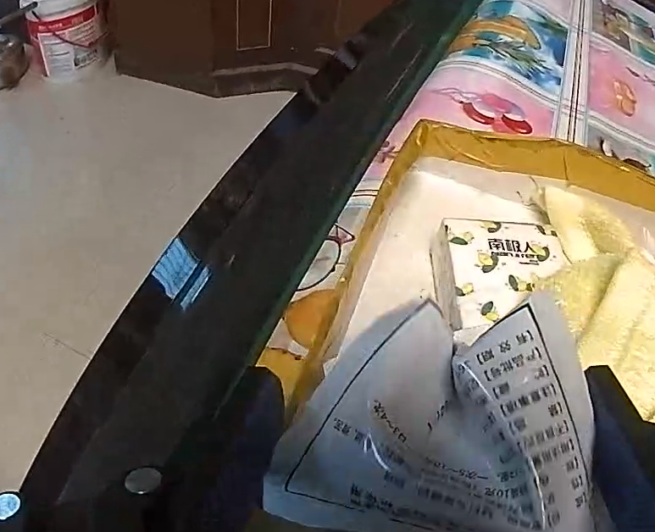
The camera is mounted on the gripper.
Between pixel (222, 355) and pixel (513, 141), the more distant from the lens is pixel (513, 141).
In camera coordinates, pixel (562, 501) has a depth of 8 centimeters.
Looking at pixel (413, 411) and pixel (371, 263), the camera sits closer to pixel (413, 411).
Along the camera's viewing axis, pixel (190, 183) is 133 centimeters out.
The camera sees pixel (91, 215) at a depth of 125 centimeters.
Pixel (562, 501) lies at a distance from pixel (513, 141) of about 18 centimeters.
The actual distance between pixel (371, 263) and pixel (190, 183) is close to 119 centimeters.
